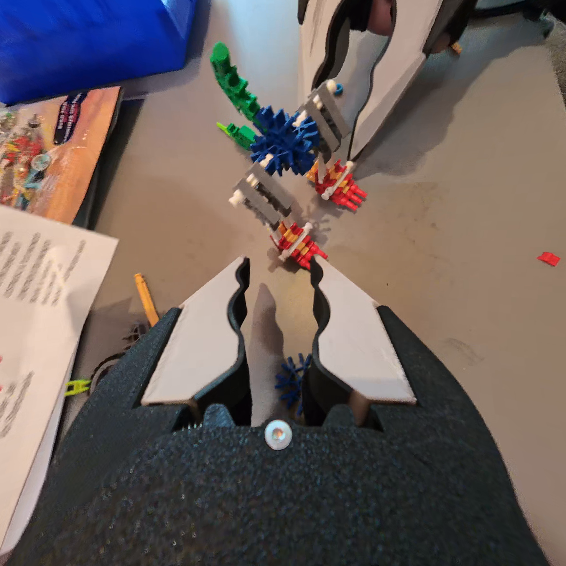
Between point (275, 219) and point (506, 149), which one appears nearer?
point (275, 219)

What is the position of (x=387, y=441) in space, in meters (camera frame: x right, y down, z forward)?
(0.022, 0.034, 0.050)

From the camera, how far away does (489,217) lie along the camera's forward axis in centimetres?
16.5

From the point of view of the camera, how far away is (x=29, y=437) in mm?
87

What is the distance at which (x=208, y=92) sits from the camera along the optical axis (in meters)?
0.252

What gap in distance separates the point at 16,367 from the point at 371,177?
0.755 ft

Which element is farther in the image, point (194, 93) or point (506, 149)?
point (194, 93)

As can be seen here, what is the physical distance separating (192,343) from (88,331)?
0.595 feet

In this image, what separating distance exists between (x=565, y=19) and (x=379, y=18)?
0.554 ft

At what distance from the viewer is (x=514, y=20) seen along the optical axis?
0.674ft

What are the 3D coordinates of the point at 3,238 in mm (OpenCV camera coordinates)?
(-110, -18, 93)

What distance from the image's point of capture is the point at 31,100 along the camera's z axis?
31.1 cm

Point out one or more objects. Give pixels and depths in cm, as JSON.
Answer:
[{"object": "grey worktop", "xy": [428, 275], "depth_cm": 16.2}, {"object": "construction-toy model", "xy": [284, 144], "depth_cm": 12.1}]

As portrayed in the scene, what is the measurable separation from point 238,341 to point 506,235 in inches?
7.53

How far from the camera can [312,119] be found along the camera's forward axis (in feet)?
0.413

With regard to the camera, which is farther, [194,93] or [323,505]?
[194,93]

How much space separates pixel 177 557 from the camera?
0.037 m

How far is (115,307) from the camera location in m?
0.200
